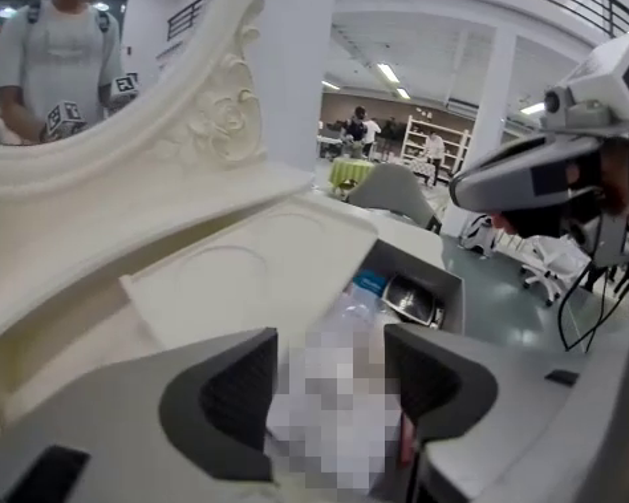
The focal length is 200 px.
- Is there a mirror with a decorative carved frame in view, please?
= Yes, there is.
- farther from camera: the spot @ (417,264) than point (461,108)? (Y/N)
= N.
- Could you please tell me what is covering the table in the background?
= A yellow-green cloth is on the table in the background.
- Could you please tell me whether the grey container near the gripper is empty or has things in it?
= The grey container has things in it.
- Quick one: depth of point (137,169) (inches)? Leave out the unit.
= 8.0
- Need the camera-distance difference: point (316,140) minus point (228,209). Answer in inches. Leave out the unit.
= 15.0
